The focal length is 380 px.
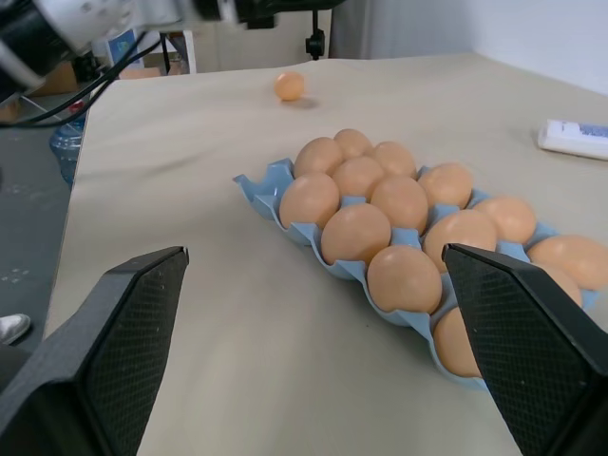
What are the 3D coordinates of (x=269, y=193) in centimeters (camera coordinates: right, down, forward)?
(-2.3, -2.8, 29.7)

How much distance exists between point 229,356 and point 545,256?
0.201 meters

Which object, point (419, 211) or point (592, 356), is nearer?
point (592, 356)

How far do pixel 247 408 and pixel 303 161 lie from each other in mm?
181

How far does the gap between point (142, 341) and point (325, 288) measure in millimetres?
196

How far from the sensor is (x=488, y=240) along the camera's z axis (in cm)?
23.7

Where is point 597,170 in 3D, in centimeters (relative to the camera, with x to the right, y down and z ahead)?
(32.0, -6.2, 39.7)

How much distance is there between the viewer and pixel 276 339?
0.224 metres

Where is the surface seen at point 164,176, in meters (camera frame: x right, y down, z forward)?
(-0.138, -0.054, 0.386)

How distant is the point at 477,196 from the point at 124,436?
0.303 metres

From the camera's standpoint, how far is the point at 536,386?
6.6 centimetres

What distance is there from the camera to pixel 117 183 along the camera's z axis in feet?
1.231

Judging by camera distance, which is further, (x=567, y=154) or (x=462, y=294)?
(x=567, y=154)

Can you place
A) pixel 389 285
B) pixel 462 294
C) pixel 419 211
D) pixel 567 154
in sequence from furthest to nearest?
1. pixel 567 154
2. pixel 419 211
3. pixel 389 285
4. pixel 462 294

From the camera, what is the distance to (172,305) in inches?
3.63

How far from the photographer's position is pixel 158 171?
396mm

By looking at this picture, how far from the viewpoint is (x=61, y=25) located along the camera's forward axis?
11.04 inches

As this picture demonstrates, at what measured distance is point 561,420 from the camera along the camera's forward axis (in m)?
0.060

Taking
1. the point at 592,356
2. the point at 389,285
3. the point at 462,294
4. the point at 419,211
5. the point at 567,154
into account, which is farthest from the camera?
the point at 567,154

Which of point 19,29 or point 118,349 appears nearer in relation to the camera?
point 118,349

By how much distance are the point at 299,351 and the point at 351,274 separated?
0.177 feet

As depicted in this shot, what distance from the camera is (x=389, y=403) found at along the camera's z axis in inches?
7.50

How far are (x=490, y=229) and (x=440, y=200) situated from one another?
0.190ft
